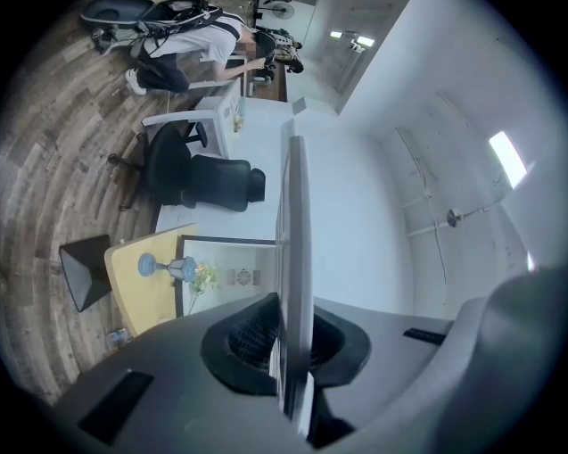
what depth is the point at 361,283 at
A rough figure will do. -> 109 cm or so.
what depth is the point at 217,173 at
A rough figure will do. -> 101 cm or so.
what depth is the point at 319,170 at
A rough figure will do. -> 133 cm or so.
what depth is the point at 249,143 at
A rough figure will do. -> 135 cm or so.
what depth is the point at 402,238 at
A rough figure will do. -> 134 cm or so.
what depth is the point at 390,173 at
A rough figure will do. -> 163 cm or so.
